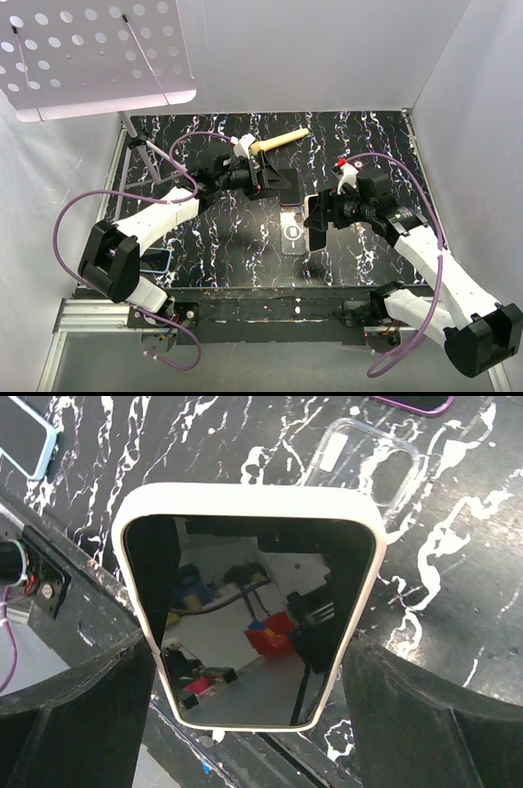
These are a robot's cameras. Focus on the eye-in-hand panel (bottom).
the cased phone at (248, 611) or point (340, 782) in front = the cased phone at (248, 611)
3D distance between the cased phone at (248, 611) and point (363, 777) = 66 millimetres
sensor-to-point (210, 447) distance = 343 millimetres
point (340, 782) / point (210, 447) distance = 324 millimetres
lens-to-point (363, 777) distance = 118 millimetres
